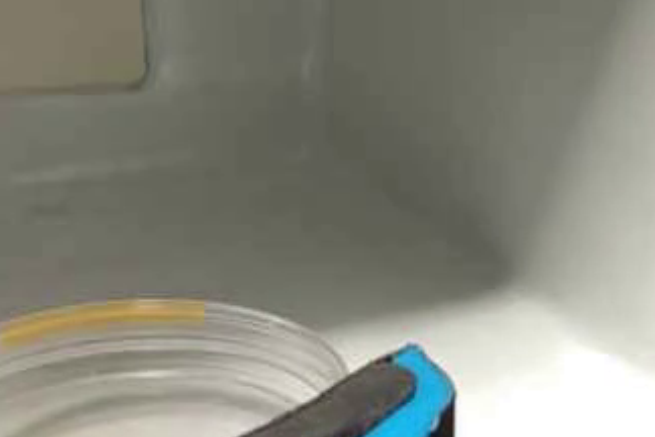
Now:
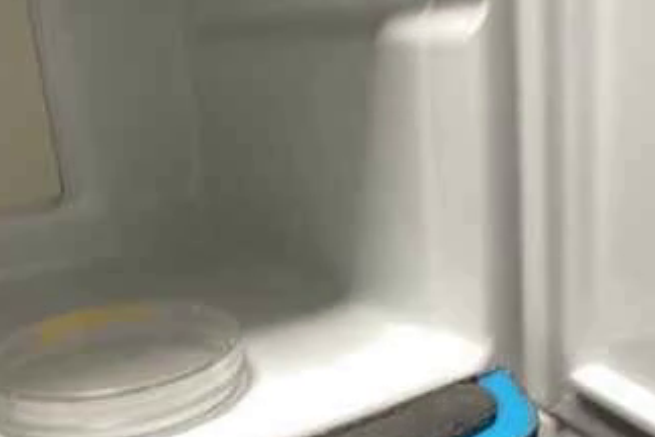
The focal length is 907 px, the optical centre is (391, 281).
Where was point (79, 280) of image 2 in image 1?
[152, 186]
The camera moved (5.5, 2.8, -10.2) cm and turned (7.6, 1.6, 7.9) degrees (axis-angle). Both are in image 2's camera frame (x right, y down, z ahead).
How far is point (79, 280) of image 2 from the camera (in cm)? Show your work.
Match in image 1: (152, 186)
Lens distortion: small
Without the rotation = (152, 186) rotated by (-7.6, -1.6, -7.9) degrees = (123, 342)
Disparity in y = 342 - 280 = 62 px
Pixels from centre = 342 - 281 = 61 px
Depth = (focal length × move down - pixels from centre × move ahead) / disparity = (907 × 2.8 - 61 × (-10.2)) / 62 = (2539.6 - (-622.2)) / 62 = 3161.8 / 62 = 51.0 cm
